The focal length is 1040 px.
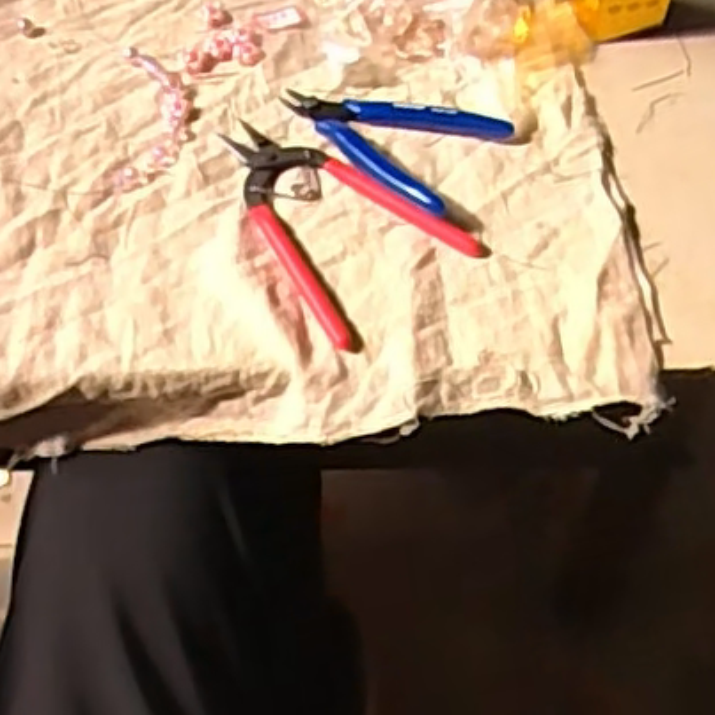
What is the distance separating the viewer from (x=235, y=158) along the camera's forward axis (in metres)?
0.541

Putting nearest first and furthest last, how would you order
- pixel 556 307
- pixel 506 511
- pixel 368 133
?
pixel 556 307
pixel 368 133
pixel 506 511

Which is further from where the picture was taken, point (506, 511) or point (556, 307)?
point (506, 511)

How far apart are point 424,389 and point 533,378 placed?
50 millimetres

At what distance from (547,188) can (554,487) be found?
43.8cm

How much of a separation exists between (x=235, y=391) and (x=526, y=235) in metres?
0.161

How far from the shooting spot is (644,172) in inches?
21.36

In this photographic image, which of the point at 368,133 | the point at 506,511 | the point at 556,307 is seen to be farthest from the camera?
the point at 506,511

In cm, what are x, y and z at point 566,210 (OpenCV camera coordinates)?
(10.6, -7.5, 51.9)

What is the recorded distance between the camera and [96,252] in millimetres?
513

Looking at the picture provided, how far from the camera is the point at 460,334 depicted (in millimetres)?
486

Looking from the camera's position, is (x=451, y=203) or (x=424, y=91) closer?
(x=451, y=203)

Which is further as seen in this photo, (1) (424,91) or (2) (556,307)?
(1) (424,91)

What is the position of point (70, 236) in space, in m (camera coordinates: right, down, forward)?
(-0.141, -0.061, 0.518)

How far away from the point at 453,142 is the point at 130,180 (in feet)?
0.557

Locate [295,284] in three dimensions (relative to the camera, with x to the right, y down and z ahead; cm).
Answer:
(-2.9, -3.6, 49.8)

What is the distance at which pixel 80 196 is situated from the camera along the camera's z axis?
20.85 inches

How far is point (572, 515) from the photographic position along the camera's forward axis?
927 mm

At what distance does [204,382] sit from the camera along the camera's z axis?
48.3 cm

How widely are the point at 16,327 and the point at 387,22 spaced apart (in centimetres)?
26.3

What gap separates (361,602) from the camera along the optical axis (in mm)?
920

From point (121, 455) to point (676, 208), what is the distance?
0.303 meters

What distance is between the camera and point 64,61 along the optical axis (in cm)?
58.6
